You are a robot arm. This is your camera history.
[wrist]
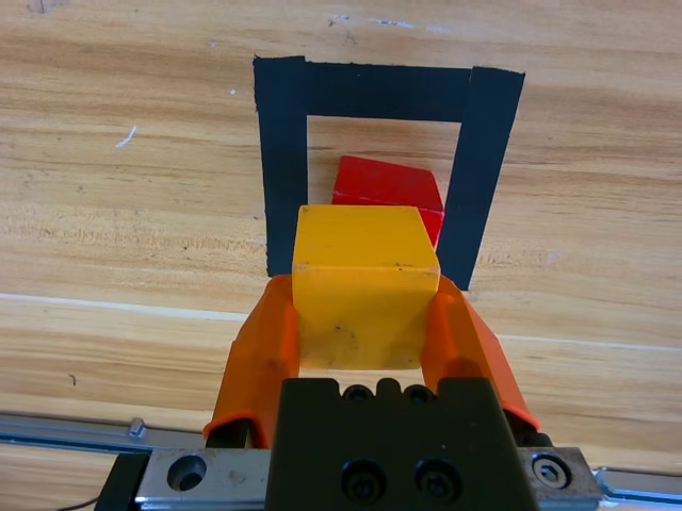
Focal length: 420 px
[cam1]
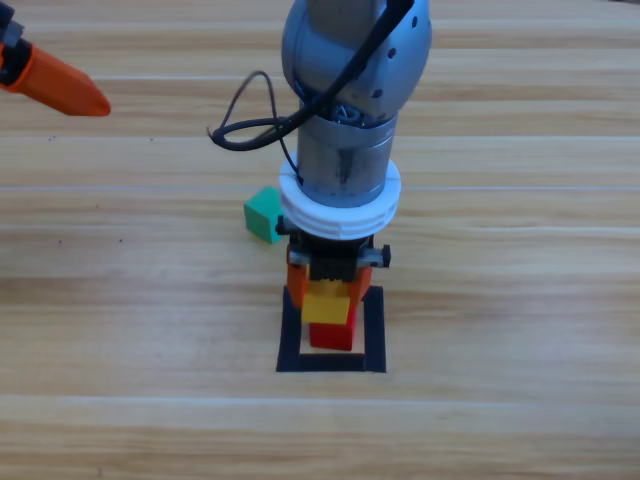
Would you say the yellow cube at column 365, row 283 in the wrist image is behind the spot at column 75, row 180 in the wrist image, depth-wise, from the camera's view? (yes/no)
no
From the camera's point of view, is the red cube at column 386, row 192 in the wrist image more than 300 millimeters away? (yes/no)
no
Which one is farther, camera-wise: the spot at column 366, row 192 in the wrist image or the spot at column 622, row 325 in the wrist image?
the spot at column 622, row 325 in the wrist image
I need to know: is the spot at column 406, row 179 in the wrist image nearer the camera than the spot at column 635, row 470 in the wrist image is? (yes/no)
yes
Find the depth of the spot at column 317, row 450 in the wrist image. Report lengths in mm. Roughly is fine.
68 millimeters
